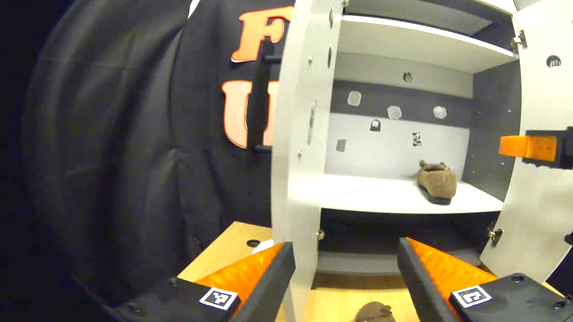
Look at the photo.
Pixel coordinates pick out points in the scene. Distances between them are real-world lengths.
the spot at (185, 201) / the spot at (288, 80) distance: 43 inches.
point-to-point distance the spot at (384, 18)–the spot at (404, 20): 3 inches.
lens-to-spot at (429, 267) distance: 3 inches.
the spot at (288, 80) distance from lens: 7 inches.
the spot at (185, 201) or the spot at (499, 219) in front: The spot at (499, 219).
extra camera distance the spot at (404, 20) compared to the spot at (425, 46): 5 inches.
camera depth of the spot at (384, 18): 23 inches.
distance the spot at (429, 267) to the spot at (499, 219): 20 inches.
